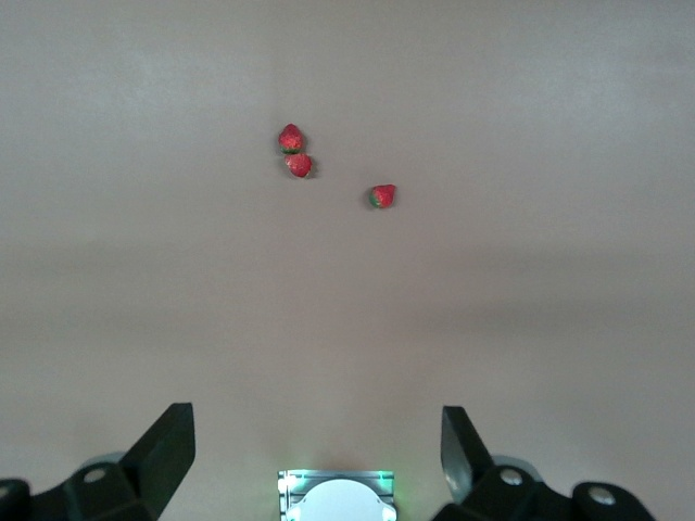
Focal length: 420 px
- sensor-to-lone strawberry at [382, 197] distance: 56.2 centimetres
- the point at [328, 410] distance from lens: 67.8 centimetres
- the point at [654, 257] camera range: 60.7 centimetres
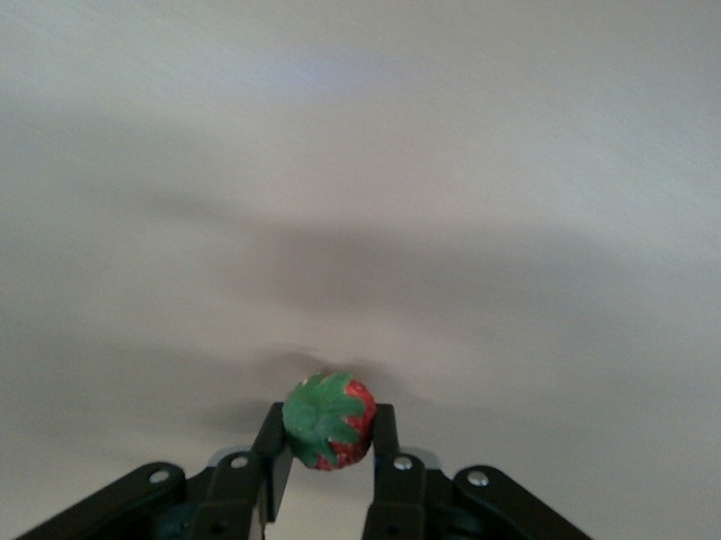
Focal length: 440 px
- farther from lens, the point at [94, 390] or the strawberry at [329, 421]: The point at [94, 390]
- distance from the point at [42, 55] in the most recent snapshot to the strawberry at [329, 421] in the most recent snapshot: 14.1 centimetres
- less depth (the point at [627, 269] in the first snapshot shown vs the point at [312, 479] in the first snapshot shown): The point at [627, 269] in the first snapshot shown
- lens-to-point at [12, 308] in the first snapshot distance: 63.3 centimetres
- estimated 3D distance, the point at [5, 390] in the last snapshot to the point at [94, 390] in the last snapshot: 3.1 centimetres
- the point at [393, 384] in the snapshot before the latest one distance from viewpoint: 66.4 centimetres
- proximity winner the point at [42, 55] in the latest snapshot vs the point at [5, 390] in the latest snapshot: The point at [42, 55] in the latest snapshot
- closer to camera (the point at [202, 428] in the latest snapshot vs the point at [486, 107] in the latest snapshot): The point at [486, 107] in the latest snapshot
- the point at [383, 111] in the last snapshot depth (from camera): 14.3 centimetres
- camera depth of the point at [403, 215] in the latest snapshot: 15.2 centimetres
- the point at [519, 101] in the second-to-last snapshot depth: 55.1 centimetres
